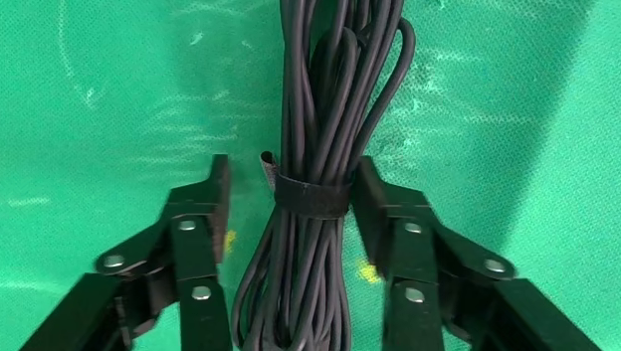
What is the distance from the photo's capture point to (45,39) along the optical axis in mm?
156

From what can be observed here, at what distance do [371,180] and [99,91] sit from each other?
0.110 m

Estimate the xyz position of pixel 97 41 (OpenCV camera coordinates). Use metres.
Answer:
(-0.082, -0.051, 0.156)

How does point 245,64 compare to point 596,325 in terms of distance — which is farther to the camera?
point 596,325

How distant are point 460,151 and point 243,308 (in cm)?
11.0

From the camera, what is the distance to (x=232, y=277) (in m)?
0.191

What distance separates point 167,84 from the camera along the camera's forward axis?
162 mm

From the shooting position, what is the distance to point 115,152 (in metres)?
0.170

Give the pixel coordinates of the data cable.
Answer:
(332, 67)

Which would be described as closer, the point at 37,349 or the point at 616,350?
the point at 37,349

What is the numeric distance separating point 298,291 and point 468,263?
0.072m

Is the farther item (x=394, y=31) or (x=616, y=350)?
(x=616, y=350)

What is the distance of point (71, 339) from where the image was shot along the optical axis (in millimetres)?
79

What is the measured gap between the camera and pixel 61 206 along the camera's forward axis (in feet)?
0.583

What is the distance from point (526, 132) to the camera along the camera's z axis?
171 mm

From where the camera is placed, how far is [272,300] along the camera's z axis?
0.169 m

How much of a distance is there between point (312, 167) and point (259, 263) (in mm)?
53

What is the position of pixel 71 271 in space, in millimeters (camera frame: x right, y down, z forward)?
(-109, 44, 188)

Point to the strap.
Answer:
(291, 201)
